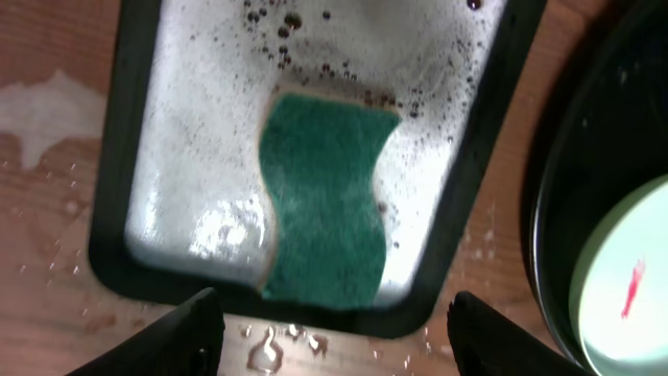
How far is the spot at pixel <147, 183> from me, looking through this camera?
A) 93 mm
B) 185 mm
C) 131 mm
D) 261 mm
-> B) 185 mm
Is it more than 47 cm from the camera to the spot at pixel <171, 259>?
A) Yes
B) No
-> B) No
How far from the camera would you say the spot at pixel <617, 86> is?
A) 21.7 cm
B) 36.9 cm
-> A) 21.7 cm
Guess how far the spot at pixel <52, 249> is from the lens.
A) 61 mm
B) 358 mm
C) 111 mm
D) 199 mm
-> D) 199 mm
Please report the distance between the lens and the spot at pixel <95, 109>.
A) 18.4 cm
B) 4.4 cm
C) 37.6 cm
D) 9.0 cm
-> A) 18.4 cm
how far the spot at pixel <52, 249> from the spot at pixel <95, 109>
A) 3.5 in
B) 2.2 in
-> A) 3.5 in
